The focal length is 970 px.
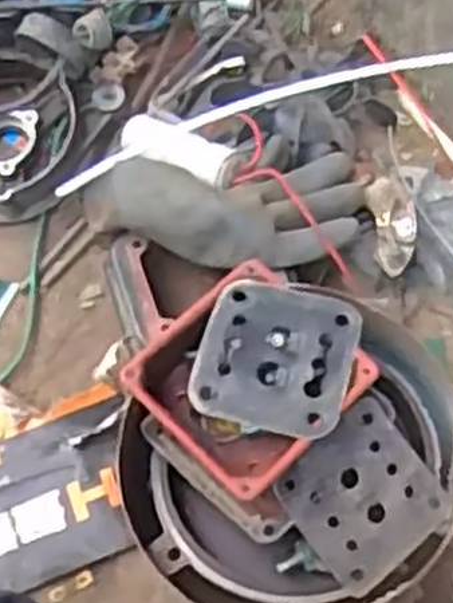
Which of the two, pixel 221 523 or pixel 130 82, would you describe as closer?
pixel 221 523

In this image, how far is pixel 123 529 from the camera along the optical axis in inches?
24.57

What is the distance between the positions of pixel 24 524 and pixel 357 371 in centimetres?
24.6

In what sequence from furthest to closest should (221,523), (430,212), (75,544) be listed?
(430,212), (75,544), (221,523)

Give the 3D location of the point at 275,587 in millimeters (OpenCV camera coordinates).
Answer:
(27, 157, 536)

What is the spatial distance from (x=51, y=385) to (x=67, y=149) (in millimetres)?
189

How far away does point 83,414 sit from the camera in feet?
2.136

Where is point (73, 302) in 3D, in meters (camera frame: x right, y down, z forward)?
(-0.110, 0.000, 0.713)

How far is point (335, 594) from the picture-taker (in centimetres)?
52.6

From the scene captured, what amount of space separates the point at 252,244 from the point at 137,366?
5.47 inches

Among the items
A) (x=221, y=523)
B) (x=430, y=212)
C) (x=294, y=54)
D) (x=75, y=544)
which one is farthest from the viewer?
(x=294, y=54)

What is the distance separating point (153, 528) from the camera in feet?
1.846

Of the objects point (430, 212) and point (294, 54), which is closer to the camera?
point (430, 212)

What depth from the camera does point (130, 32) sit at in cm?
77.9

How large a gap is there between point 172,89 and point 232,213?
0.593 feet

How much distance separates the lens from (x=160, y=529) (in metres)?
0.560

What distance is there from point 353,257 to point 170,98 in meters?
0.201

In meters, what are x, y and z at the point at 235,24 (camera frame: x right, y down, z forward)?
(0.008, -0.230, 0.803)

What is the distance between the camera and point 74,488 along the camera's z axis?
636mm

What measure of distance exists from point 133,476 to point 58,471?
0.085 meters

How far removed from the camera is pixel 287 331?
55.1cm

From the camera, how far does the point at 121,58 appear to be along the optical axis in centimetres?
78.3

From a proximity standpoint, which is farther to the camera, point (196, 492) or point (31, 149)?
point (31, 149)
